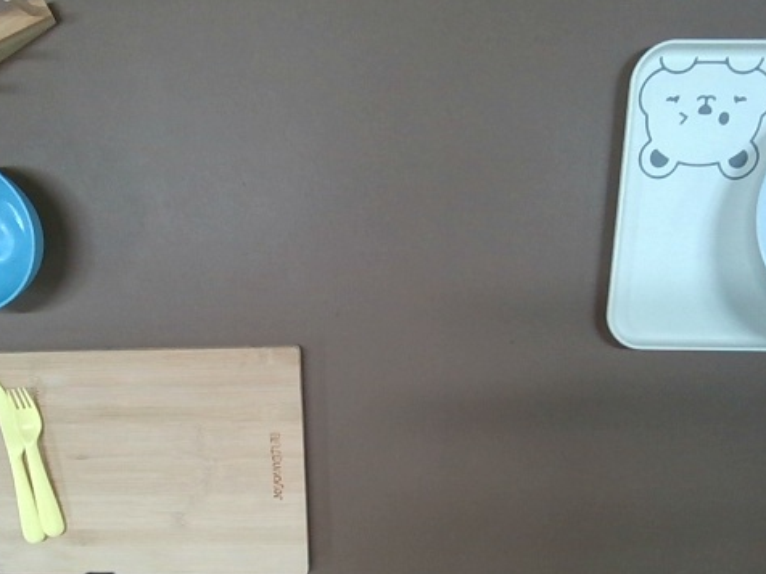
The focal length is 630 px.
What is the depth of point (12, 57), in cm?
55.3
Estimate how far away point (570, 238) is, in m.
0.571
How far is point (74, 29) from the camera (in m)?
0.546
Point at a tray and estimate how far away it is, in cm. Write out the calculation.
Location: (692, 287)
Opposite edges: (728, 40), (728, 349)
Span in pixels = 349 - 40 = 309 px
Physical span ~ 27.0 cm
Distance = focal length * physical span / span in pixels = 630 * 27.0 / 309 = 55.0 cm
